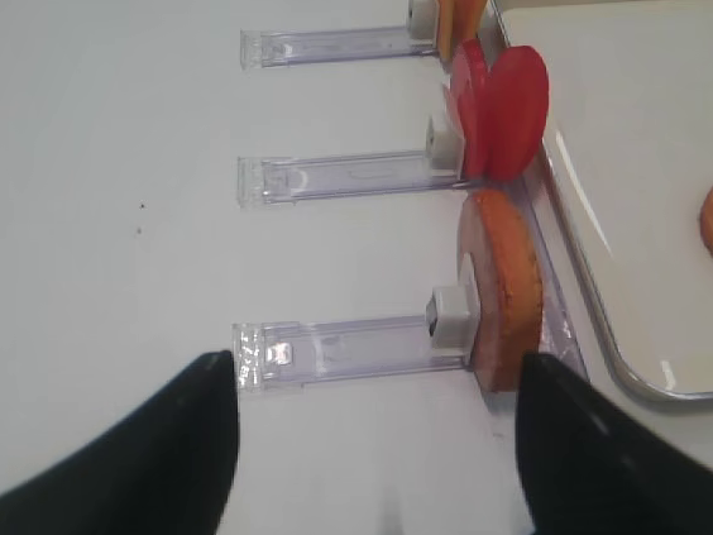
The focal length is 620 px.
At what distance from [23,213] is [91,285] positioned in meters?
0.079

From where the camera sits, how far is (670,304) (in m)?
0.359

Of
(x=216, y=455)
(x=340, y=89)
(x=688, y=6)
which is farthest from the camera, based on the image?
(x=688, y=6)

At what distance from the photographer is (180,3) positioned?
52.3cm

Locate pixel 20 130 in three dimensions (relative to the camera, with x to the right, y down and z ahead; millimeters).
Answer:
(-238, -97, 446)

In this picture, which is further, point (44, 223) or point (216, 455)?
point (44, 223)

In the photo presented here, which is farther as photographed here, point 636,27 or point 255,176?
point 636,27

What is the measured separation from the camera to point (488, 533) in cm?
29.6

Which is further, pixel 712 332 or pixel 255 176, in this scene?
pixel 255 176

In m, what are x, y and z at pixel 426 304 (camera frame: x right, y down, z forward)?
(0.041, 0.021, 0.361)

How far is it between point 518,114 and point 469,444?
18.4 centimetres

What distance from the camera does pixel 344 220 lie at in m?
0.396

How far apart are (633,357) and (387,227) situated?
0.161 metres

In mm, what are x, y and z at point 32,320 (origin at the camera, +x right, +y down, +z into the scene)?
(-185, 30, 363)

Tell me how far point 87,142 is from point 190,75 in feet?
0.303

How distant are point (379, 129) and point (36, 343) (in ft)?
0.835

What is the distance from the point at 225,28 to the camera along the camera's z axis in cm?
50.4

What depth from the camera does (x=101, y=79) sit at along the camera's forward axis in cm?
47.4

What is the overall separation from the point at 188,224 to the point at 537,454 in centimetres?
32.7

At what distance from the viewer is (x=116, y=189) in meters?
0.415

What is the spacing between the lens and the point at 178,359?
347mm

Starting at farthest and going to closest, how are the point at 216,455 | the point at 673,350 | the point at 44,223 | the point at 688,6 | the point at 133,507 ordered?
the point at 688,6 → the point at 44,223 → the point at 673,350 → the point at 216,455 → the point at 133,507

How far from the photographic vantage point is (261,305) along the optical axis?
364 mm
